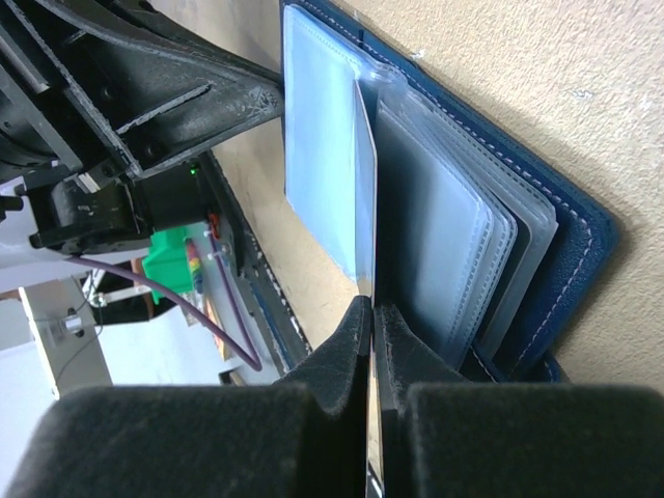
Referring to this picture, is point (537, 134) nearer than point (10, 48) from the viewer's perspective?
Yes

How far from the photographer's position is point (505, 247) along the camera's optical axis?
0.292ft

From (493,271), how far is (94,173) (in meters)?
0.192

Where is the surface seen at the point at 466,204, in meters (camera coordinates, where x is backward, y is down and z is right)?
(-0.097, -0.010, 0.030)

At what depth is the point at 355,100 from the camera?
143mm

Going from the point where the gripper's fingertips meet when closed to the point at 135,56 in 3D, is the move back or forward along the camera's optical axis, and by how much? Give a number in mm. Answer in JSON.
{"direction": "forward", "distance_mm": 54}

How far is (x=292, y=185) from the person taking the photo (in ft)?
0.717

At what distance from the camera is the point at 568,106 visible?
0.281ft

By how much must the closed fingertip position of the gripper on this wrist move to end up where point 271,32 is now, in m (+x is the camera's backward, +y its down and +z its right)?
(-0.074, -0.122, -0.043)

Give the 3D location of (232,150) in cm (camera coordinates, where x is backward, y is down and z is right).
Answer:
(-37.7, -8.0, -7.9)

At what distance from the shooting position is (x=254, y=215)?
0.373 meters

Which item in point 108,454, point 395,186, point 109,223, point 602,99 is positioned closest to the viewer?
point 108,454

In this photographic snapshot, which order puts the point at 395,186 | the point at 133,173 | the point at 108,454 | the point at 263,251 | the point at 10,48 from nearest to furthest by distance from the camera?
the point at 108,454
the point at 395,186
the point at 10,48
the point at 133,173
the point at 263,251

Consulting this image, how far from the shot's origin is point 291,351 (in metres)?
0.371

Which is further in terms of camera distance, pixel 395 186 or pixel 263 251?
pixel 263 251

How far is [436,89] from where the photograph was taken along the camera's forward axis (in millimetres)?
117

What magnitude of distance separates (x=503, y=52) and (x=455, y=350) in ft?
0.238

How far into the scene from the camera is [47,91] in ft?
0.672

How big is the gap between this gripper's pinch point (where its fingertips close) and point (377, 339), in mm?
42

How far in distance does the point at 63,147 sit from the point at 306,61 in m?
0.120

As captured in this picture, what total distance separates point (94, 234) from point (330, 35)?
1.105ft

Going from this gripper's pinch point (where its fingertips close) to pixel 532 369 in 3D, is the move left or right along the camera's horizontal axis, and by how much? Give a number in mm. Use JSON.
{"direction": "right", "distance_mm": 37}

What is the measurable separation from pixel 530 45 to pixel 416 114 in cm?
3.4

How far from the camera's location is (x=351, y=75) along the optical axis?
0.142 m

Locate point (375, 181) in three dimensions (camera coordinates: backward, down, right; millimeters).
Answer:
(-134, -20, 13)

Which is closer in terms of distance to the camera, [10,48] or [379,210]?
[379,210]

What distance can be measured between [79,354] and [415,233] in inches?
54.81
